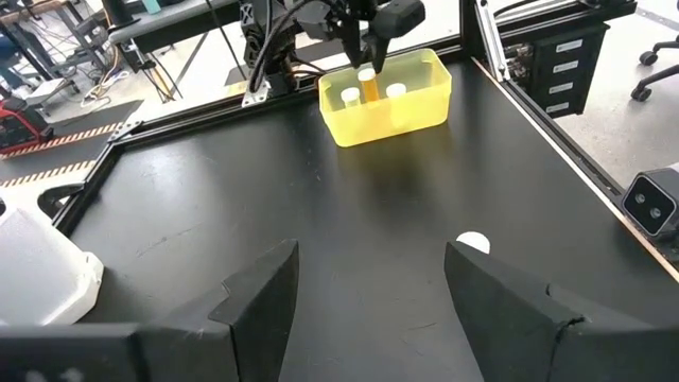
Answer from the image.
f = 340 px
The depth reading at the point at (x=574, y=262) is 30.5 cm.
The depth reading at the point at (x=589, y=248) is 31.1 cm.
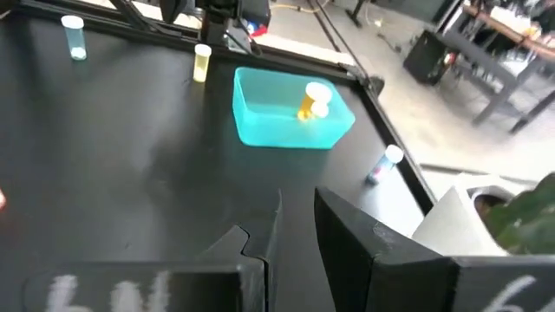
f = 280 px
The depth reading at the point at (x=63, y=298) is 3.5 cm.
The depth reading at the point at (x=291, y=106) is 53.3 cm.
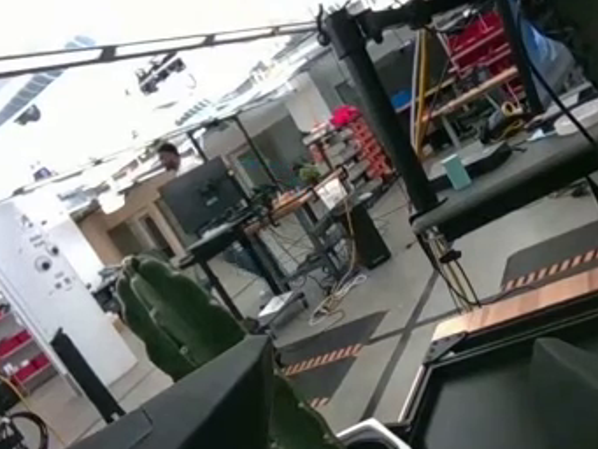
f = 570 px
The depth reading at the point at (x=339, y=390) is 292.5 cm.
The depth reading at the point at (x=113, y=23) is 450.0 cm.
